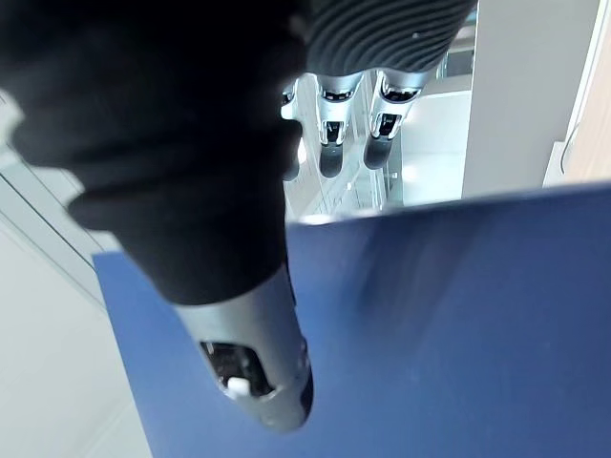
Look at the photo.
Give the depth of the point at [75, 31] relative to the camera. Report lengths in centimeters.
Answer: 4.0 centimeters
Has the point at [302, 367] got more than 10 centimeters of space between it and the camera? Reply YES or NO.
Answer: NO
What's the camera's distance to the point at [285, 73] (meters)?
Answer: 0.059 meters
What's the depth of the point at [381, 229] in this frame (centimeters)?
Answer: 8.8 centimeters
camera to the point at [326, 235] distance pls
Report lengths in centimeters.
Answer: 9.8 centimeters
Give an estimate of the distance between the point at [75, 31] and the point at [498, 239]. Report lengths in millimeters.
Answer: 99 millimeters
